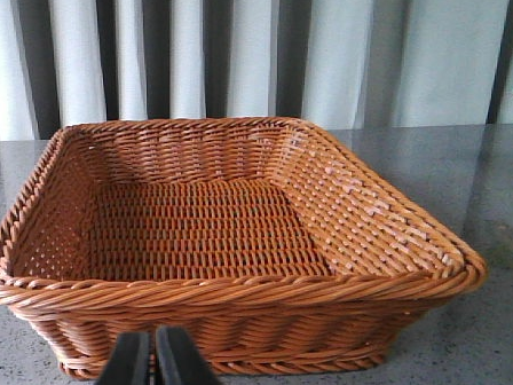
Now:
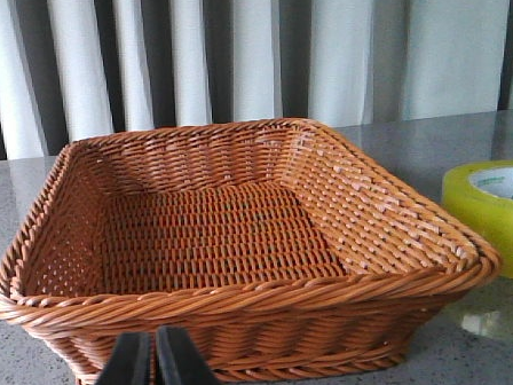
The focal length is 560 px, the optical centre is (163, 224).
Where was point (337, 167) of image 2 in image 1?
[328, 169]
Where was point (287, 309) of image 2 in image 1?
[275, 305]
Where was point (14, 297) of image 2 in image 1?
[2, 277]
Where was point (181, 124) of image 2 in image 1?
[175, 116]
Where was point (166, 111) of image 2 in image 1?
[160, 103]
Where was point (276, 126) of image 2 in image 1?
[270, 125]
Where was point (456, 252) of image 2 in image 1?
[442, 259]
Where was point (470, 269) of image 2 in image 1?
[455, 276]
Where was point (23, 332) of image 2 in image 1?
[7, 313]
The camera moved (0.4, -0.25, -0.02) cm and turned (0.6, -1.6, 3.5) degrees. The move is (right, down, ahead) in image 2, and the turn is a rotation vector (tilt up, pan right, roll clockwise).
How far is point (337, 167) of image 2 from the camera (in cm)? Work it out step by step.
In image 1: (328, 169)
Lens distortion: small
Corrected for the turn = (328, 169) rotated by (-0.6, 1.6, -3.5) degrees = (341, 164)
Disparity in x = 341 − 337 = 4 px, too small to triangulate
Depth by eye ≈ 44.0 cm
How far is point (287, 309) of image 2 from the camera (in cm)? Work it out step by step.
In image 1: (275, 305)
Lens distortion: small
Corrected for the turn = (275, 305) rotated by (-0.6, 1.6, -3.5) degrees = (296, 304)
Disparity in x = 296 − 287 = 9 px, too small to triangulate
Depth by eye ≈ 24.5 cm
